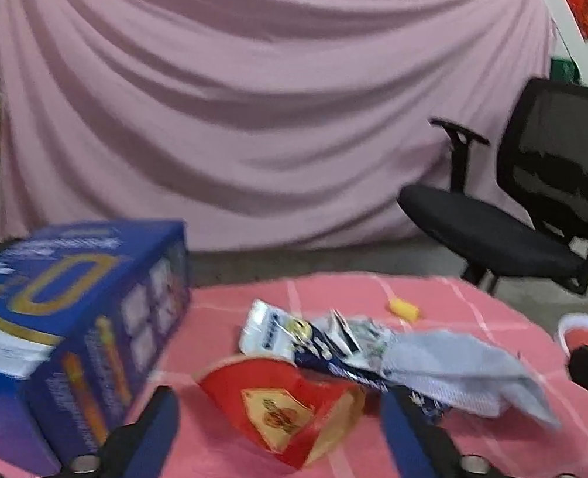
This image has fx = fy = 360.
- Range to the black office chair at (532, 197)? A rough figure will do. Tell me briefly.
- About 91 cm from the camera.
- Between the big blue carton at (53, 326) and the grey wrapper at (468, 372), how far is it? A rough figure will do. Answer in a sentence.
- The distance is about 20 cm.
- From this vantage point, how far off is the pink curtain at (253, 92)? A rough figure will do. Tell me briefly.
- Estimated at 90 cm.
- How long would a straight line from pixel (205, 67) to the pink curtain at (253, 92) be? A rough figure will do. Tell me briefly.
- Around 14 cm, point to point.
- Tell me how far into the scene the big blue carton at (53, 326) sits, measured from the camera. A rough figure will do. Answer in a sentence.
- Its depth is about 12 cm.
- Which is nearer to the camera, would you say: the grey wrapper at (468, 372) or pixel (484, 79)? Tell me briefly.
- the grey wrapper at (468, 372)
